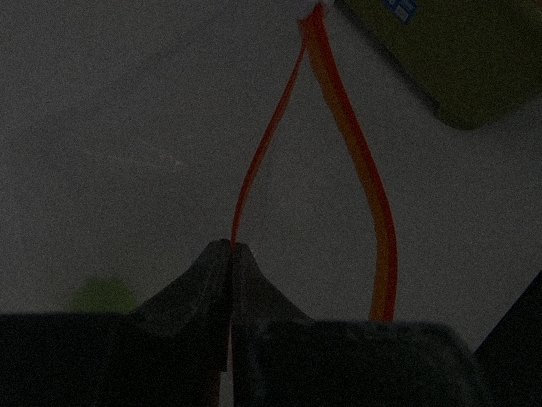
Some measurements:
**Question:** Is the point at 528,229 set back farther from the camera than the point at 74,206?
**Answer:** yes

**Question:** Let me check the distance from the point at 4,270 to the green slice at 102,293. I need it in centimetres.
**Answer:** about 9.0 cm

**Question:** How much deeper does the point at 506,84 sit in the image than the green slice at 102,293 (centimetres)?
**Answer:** about 12.0 cm

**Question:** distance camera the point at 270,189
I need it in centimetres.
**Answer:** about 40.0 cm

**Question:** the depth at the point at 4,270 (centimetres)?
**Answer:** about 30.0 cm

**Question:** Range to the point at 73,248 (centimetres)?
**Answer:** about 32.4 cm

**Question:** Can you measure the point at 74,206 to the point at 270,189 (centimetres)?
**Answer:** about 19.8 cm

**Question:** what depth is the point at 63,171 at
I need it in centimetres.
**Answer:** about 34.8 cm

